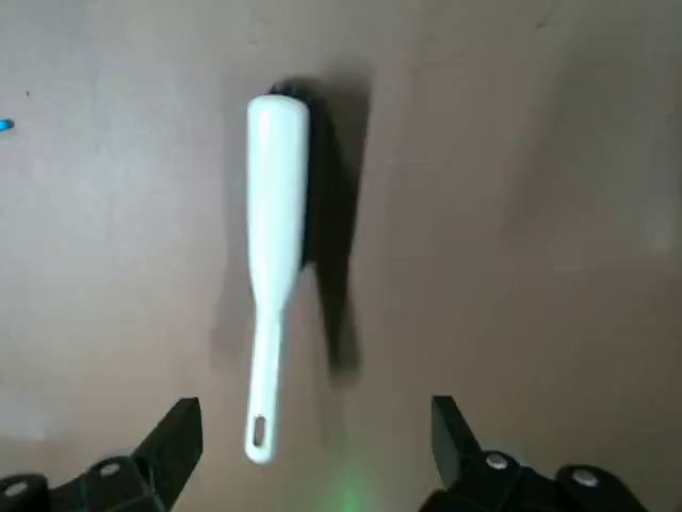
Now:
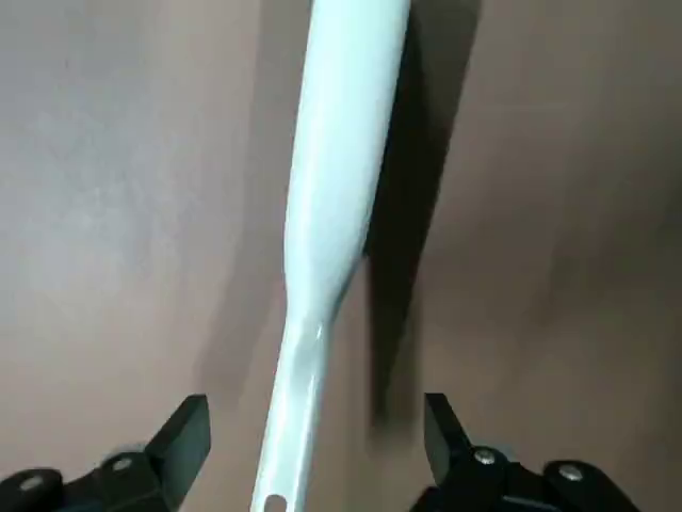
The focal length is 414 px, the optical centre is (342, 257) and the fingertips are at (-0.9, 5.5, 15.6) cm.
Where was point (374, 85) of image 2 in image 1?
[292, 185]
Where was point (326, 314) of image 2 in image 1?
[281, 317]
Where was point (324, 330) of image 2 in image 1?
[280, 327]
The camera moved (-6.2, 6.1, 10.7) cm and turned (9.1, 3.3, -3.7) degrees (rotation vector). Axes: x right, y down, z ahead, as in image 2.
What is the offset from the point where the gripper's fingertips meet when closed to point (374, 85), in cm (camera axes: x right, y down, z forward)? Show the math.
In image 1: (292, 185)
Lens distortion: small
Without the rotation = (292, 185) rotated by (-9.1, -3.3, 3.7) degrees = (271, 247)
Parallax in y = 247 - 85 = 162 px
Pixels from centre = 247 - 257 = -10 px
Depth = (focal length × move down - pixels from centre × move ahead) / parallax = (414 × 6.1 - (-10) × 10.7) / 162 = (2525.4 - (-107)) / 162 = 2632.4 / 162 = 16.2 cm
Right of the camera = (x - centre x) × depth / focal length = (374 - 342) × 16.2 / 414 = 1.3 cm
Down from the camera = (y - centre y) × depth / focal length = (85 - 257) × 16.2 / 414 = -6.7 cm
From the fingertips = (right, down, depth) - fingertips = (1.3, -6.7, 16.2) - (-0.9, 5.5, 15.6) = (2.2, -12.2, 0.6) cm
Between the fingers? no
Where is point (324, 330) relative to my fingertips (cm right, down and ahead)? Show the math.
In image 1: (280, 327)
Lens distortion: small
Without the rotation = (280, 327) rotated by (-9.1, -3.3, 3.7) degrees = (245, 393)
Parallax in x = 245 - 324 = -79 px
Pixels from centre = 245 - 342 = -97 px
Depth = (focal length × move right - pixels from centre × move ahead) / parallax = (414 × (-6.2) - (-97) × 10.7) / (-79) = (-2566.8 - (-1037.9)) / (-79) = -1528.9 / (-79) = 19.4 cm
Right of the camera = (x - centre x) × depth / focal length = (324 - 342) × 19.4 / 414 = -0.8 cm
Down from the camera = (y - centre y) × depth / focal length = (330 - 257) × 19.4 / 414 = 3.4 cm
From the fingertips = (right, down, depth) - fingertips = (-0.8, 3.4, 19.4) - (-0.9, 5.5, 15.6) = (0.1, -2.1, 3.8) cm
Between the fingers? no
